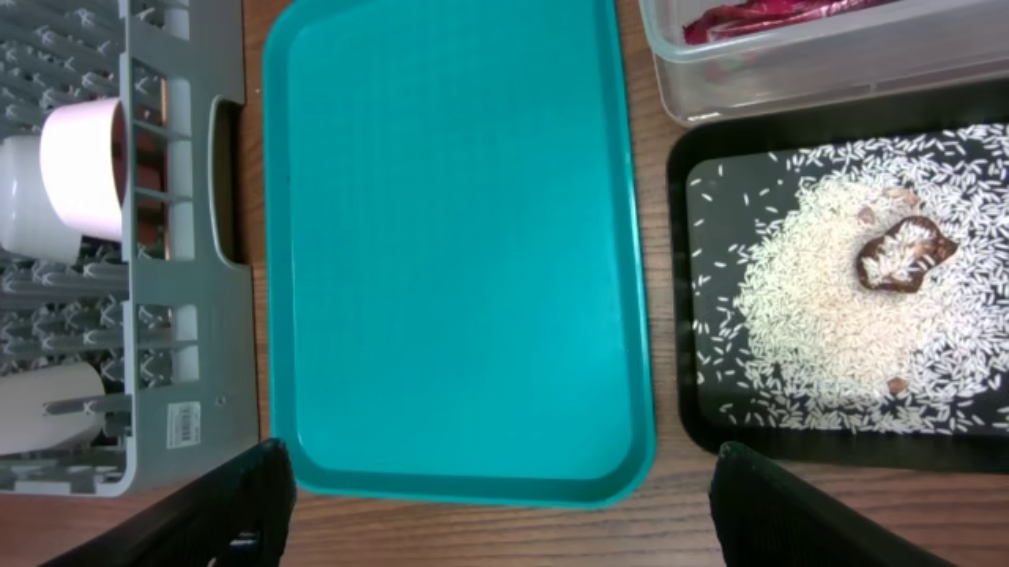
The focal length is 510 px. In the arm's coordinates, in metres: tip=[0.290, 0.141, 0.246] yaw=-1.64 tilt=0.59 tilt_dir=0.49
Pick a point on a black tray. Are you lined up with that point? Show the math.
Black tray: at (954, 107)
Spot straight below the gripper: (631, 360)
Offset right in the picture ≈ 0.173 m
Offset up in the picture ≈ 0.142 m
Picture right, in the arm's axes = (cos(yaw), sin(yaw)) = (cos(-1.64), sin(-1.64)) = (-0.069, -0.998)
Picture up, in the arm's axes = (-sin(yaw), cos(yaw)) = (0.998, -0.069)
Move = offset right × picture right + offset up × picture up = 0.173 × (-0.069, -0.998) + 0.142 × (0.998, -0.069) = (0.130, -0.182) m
Goal = tip + move = (0.290, 0.141) + (0.130, -0.182) = (0.420, -0.041) m
Distance to move = √(0.130² + (-0.182)²) = 0.224 m
Lined up (within 0.02 m)? 0.224 ≥ 0.02, so no
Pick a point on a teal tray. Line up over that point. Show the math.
Teal tray: at (461, 372)
Spot straight below the gripper: (631, 360)
Offset right in the picture ≈ -0.122 m
Offset up in the picture ≈ -0.013 m
Picture right, in the arm's axes = (cos(yaw), sin(yaw)) = (cos(-1.64), sin(-1.64)) = (-0.069, -0.998)
Picture up, in the arm's axes = (-sin(yaw), cos(yaw)) = (0.998, -0.069)
Move = offset right × picture right + offset up × picture up = -0.122 × (-0.069, -0.998) + (-0.013) × (0.998, -0.069) = (-0.005, 0.123) m
Goal = tip + move = (0.290, 0.141) + (-0.005, 0.123) = (0.285, 0.264) m
Distance to move = √((-0.005)² + 0.123²) = 0.123 m
Already lined up (within 0.02 m)? 0.123 ≥ 0.02, so no
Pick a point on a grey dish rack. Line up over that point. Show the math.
Grey dish rack: at (142, 312)
Spot straight below the gripper: (631, 360)
Offset right in the picture ≈ -0.334 m
Offset up in the picture ≈ 0.028 m
Picture right, in the arm's axes = (cos(yaw), sin(yaw)) = (cos(-1.64), sin(-1.64)) = (-0.069, -0.998)
Picture up, in the arm's axes = (-sin(yaw), cos(yaw)) = (0.998, -0.069)
Move = offset right × picture right + offset up × picture up = -0.334 × (-0.069, -0.998) + 0.028 × (0.998, -0.069) = (0.051, 0.331) m
Goal = tip + move = (0.290, 0.141) + (0.051, 0.331) = (0.341, 0.472) m
Distance to move = √(0.051² + 0.331²) = 0.335 m
Already lined up (within 0.02 m)? 0.335 ≥ 0.02, so no
